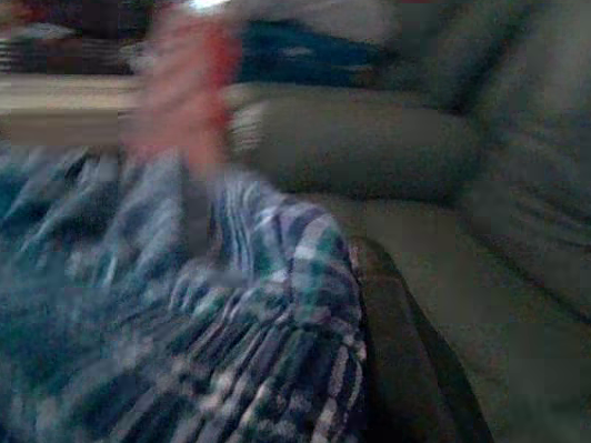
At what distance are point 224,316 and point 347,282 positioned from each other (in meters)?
0.021

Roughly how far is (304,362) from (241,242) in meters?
0.042

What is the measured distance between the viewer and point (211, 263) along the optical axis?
0.095m

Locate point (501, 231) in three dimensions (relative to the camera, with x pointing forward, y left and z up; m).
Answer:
(0.860, -0.393, -0.019)

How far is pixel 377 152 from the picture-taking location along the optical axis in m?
0.903

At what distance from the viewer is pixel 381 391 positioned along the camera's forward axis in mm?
61

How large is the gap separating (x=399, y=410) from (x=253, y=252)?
4.5cm

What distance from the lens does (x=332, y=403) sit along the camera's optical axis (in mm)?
60

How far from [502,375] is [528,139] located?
51.1 centimetres

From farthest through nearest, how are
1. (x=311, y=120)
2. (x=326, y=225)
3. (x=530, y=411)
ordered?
(x=311, y=120)
(x=530, y=411)
(x=326, y=225)

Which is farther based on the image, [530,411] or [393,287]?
[530,411]

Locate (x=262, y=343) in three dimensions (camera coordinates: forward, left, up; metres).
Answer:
(0.065, 0.005, -0.018)

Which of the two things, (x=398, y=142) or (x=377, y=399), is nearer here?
(x=377, y=399)

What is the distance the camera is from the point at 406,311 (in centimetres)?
7.0

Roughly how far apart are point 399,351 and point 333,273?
1.6 cm

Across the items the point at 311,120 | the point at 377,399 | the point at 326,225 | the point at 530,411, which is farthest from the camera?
the point at 311,120

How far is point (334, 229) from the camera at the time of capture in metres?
0.083

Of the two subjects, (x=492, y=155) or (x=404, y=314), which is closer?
(x=404, y=314)

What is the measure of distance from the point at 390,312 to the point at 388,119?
915 mm

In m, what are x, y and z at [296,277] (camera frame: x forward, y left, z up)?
(0.074, 0.000, -0.009)

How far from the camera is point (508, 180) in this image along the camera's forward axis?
0.889 m

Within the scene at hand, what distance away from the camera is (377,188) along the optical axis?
921 mm

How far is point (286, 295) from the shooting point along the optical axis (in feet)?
0.236
